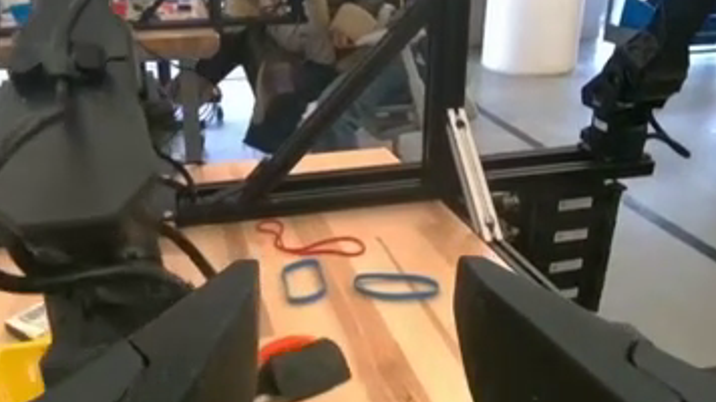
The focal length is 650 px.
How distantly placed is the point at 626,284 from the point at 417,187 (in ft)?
5.742

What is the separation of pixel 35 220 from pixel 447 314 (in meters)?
0.391

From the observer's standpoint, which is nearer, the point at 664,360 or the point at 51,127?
the point at 664,360

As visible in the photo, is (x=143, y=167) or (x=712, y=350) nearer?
(x=143, y=167)

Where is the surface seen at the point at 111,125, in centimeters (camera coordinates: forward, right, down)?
(23.7, -9.3, -2.8)

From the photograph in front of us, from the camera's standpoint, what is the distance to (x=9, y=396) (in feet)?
1.284

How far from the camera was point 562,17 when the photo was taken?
4127 millimetres

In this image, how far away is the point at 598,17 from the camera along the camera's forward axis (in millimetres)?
4689

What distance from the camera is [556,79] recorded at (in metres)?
4.412

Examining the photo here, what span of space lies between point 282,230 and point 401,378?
258 millimetres

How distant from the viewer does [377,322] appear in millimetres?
535

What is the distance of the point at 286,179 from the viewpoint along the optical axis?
751mm

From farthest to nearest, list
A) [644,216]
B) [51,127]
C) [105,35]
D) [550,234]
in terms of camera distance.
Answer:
1. [644,216]
2. [550,234]
3. [105,35]
4. [51,127]

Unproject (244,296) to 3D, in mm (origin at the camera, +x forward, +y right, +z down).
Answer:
(88, -16, 13)

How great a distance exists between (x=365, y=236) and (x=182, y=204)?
0.200 metres

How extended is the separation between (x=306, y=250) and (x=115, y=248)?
0.392m

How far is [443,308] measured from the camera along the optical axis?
1.823ft

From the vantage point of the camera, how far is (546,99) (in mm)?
3983

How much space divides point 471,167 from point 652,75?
248 millimetres

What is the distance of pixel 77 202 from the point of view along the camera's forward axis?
221mm

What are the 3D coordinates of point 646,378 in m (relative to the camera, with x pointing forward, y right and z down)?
(0.069, 0.029, 0.018)

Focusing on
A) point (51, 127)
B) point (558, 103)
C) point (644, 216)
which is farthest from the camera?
point (558, 103)

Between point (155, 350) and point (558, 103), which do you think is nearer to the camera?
point (155, 350)
